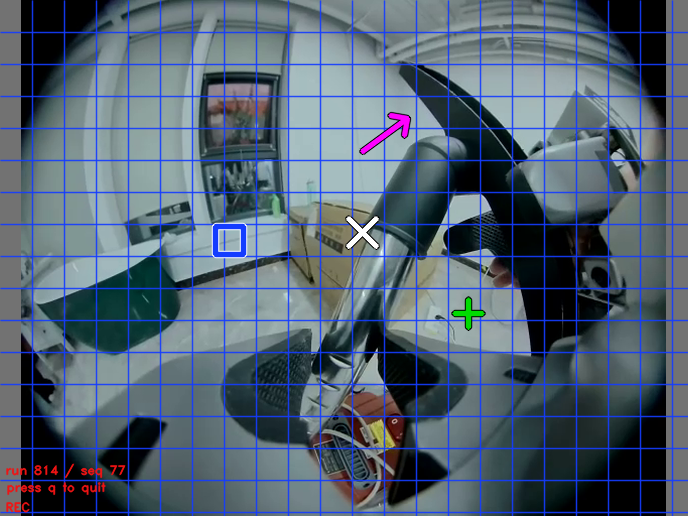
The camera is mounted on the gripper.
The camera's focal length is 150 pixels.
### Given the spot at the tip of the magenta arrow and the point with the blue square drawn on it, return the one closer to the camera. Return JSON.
{"result": "point with the blue square drawn on it"}

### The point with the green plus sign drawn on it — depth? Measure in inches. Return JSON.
{"result_in": 36.1}

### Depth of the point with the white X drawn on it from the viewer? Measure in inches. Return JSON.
{"result_in": 21.9}

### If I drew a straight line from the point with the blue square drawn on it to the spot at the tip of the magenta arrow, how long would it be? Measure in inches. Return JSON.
{"result_in": 99.8}

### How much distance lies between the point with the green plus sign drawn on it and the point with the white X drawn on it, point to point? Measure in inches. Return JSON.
{"result_in": 41.9}

